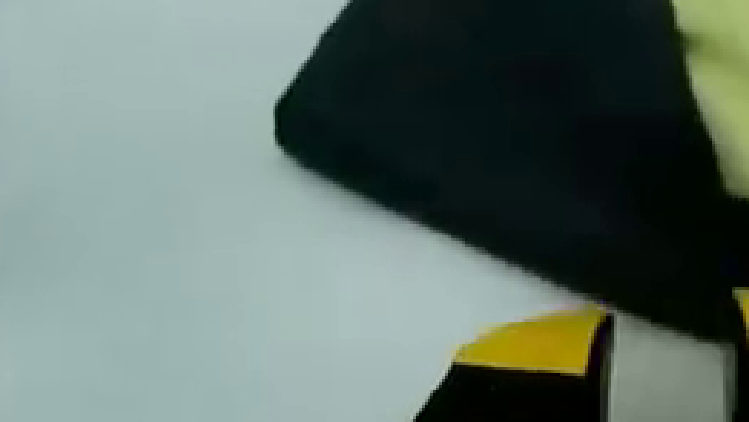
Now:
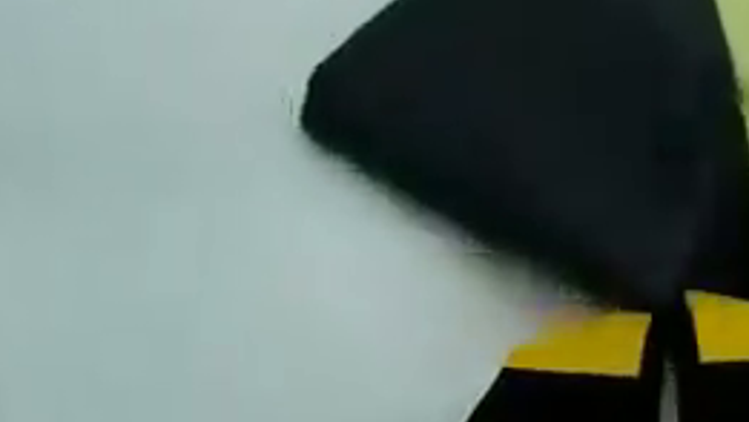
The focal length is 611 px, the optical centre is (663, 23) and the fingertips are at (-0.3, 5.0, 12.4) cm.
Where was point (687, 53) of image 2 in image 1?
[627, 12]
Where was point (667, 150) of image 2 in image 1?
[614, 115]
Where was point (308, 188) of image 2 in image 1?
[294, 215]
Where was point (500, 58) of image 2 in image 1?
[446, 54]
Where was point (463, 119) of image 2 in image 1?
[417, 122]
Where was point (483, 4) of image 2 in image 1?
[425, 2]
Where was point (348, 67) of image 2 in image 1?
[309, 90]
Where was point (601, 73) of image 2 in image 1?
[541, 50]
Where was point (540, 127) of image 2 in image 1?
[489, 118]
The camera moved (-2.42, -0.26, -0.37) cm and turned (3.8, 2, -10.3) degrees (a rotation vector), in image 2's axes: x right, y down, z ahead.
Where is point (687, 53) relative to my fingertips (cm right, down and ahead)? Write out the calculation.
In image 1: (627, 12)
Lens distortion: small
Without the rotation = (627, 12) rotated by (-3.8, -2, 10.3) degrees = (605, 44)
Shift in x = 605 - 687 = -82 px
Pixels from centre = 605 - 663 = -58 px
Depth = (focal length · move right - pixels from centre · move ahead) / shift = (611 · (-2.42) - (-58) · (-0.37)) / (-82) = (-1478.62 - 21.46) / (-82) = -1500.08 / (-82) = 18.3 cm
Right of the camera = (x - centre x) · depth / focal length = (687 - 663) · 18.3 / 611 = 0.7 cm
Down from the camera = (y - centre y) · depth / focal length = (53 - 23) · 18.3 / 611 = 0.9 cm
From the fingertips = (right, down, depth) - fingertips = (0.7, 0.9, 18.3) - (-0.3, 5.0, 12.4) = (1.0, -4.1, 5.9) cm
Is that point where the fingertips would close? no
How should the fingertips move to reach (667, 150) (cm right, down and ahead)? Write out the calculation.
In image 1: (614, 115)
Lens distortion: small
Without the rotation = (614, 115) rotated by (-3.8, -2, 10.3) degrees = (572, 145)
Shift in x = 572 - 667 = -95 px
Pixels from centre = 572 - 663 = -91 px
Depth = (focal length · move right - pixels from centre · move ahead) / shift = (611 · (-2.42) - (-91) · (-0.37)) / (-95) = (-1478.62 - 33.67) / (-95) = -1512.29 / (-95) = 15.9 cm
Right of the camera = (x - centre x) · depth / focal length = (667 - 663) · 15.9 / 611 = 0.1 cm
Down from the camera = (y - centre y) · depth / focal length = (150 - 23) · 15.9 / 611 = 3.3 cm
From the fingertips = (right, down, depth) - fingertips = (0.1, 3.3, 15.9) - (-0.3, 5.0, 12.4) = (0.4, -1.7, 3.5) cm
Is that point where the fingertips would close? no
